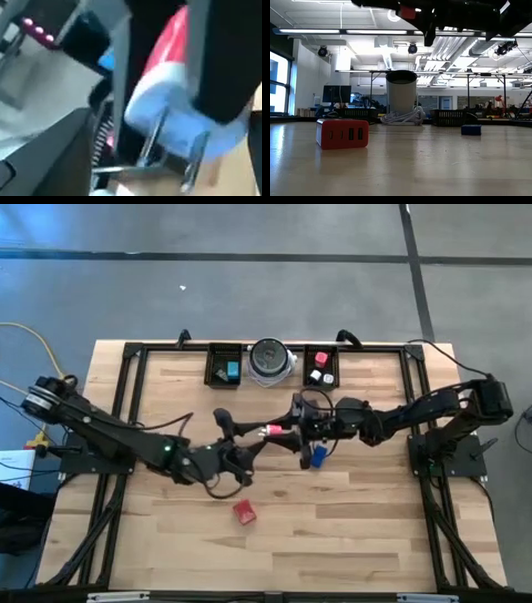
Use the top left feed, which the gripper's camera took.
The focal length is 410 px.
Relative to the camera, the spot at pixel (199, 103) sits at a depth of 9.3 cm.
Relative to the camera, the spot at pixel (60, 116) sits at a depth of 292.9 cm.
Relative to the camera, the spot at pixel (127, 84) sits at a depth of 12.9 cm.
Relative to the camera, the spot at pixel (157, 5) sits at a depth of 16.1 cm.
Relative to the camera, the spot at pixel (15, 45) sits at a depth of 395.0 cm.
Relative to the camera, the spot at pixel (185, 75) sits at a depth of 9.8 cm.
